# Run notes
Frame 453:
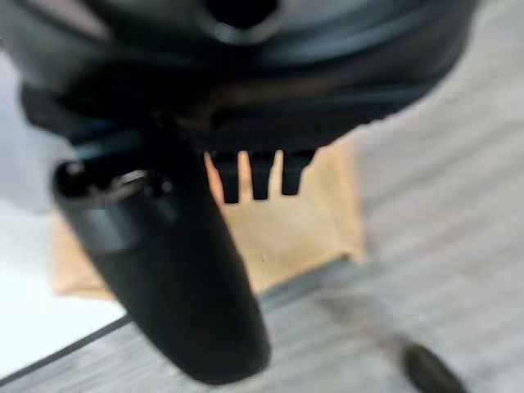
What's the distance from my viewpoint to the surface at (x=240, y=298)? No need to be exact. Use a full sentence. Along the camera's viewing axis, the surface at (x=240, y=298) is 7 centimeters out.
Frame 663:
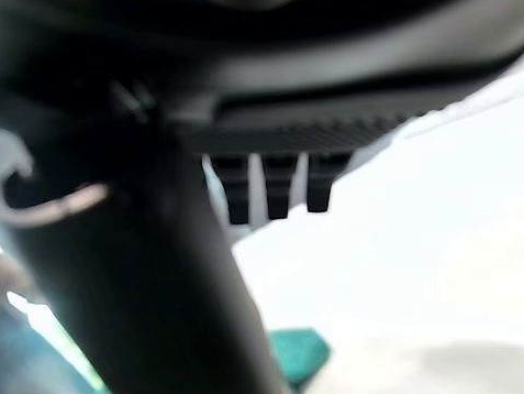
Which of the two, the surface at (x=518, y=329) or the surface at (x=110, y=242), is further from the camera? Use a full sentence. Comparing how far the surface at (x=518, y=329) and the surface at (x=110, y=242) are from the camera, the farther is the surface at (x=518, y=329).
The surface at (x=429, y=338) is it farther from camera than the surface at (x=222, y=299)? Yep.
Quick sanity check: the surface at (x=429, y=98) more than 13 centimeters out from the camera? Nope.
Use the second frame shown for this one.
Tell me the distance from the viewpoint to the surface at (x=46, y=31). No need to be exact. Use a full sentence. Seen from the camera, the surface at (x=46, y=31) lies at a depth of 5 centimeters.
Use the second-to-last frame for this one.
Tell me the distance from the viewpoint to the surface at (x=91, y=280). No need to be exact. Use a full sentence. The surface at (x=91, y=280) has a depth from the camera of 27 centimeters.
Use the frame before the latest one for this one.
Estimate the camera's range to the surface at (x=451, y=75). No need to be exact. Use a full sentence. The range from the camera to the surface at (x=451, y=75) is 65 centimeters.
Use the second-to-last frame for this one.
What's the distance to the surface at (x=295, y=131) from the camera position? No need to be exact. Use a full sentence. In camera coordinates, the surface at (x=295, y=131) has a depth of 7 centimeters.
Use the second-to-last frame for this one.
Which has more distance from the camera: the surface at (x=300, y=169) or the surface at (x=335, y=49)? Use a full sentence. Out of the surface at (x=335, y=49) and the surface at (x=300, y=169), the one further from the camera is the surface at (x=300, y=169).
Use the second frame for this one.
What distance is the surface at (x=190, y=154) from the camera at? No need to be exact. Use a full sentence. The z-distance from the camera to the surface at (x=190, y=154) is 6 centimeters.
